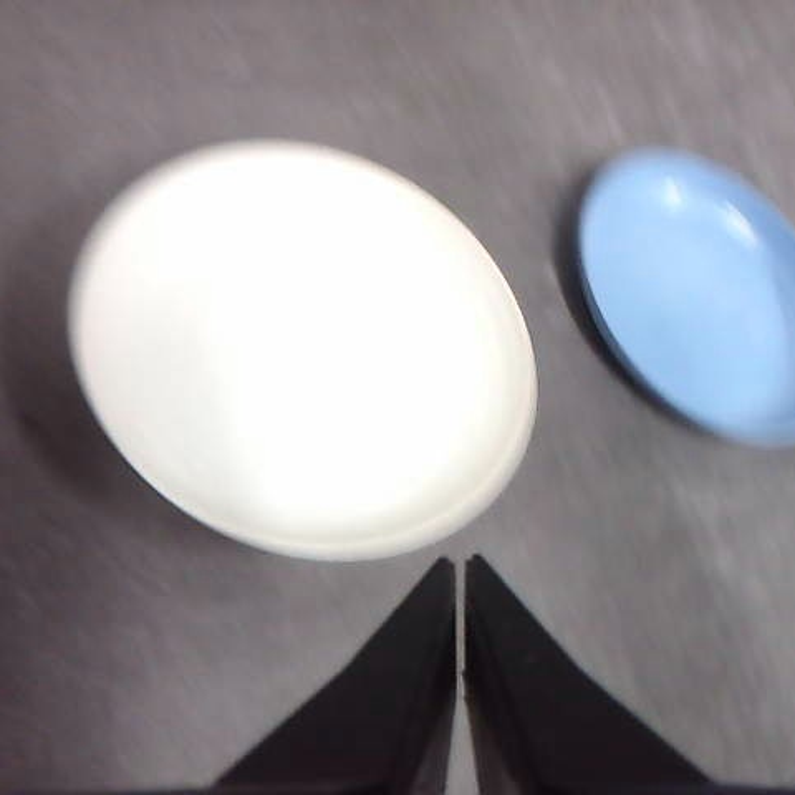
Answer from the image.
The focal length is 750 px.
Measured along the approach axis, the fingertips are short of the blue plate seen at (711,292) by 14.8 inches.
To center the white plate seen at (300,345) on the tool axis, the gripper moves 3.0 inches left and 1.1 inches down.
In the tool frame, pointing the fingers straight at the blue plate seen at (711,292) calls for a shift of 6.3 inches right and 1.4 inches down.
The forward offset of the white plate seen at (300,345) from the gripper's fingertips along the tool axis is 9.1 inches.
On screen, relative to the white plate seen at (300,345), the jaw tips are lower.
